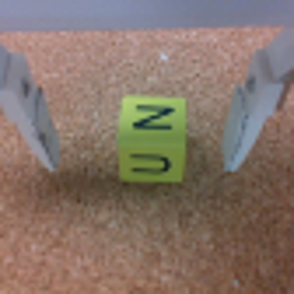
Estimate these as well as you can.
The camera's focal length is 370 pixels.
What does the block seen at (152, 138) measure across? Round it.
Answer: Best guess: 3 cm.
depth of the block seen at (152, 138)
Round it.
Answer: 18 cm, roughly.
